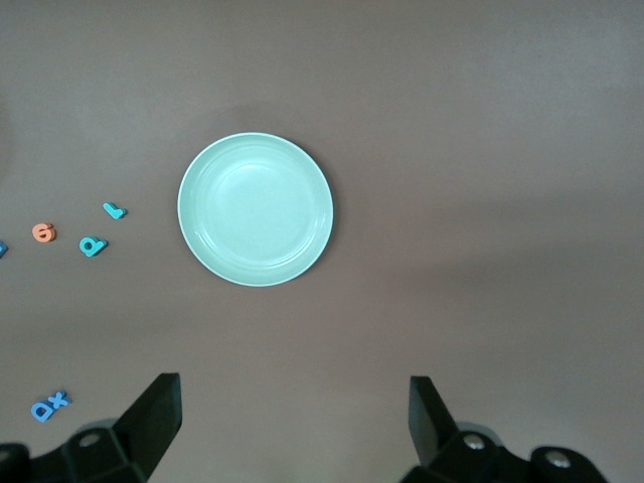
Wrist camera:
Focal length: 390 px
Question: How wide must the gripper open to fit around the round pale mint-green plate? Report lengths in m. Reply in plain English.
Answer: It's about 0.197 metres across.

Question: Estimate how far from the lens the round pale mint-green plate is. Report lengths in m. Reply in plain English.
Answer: About 0.516 metres.

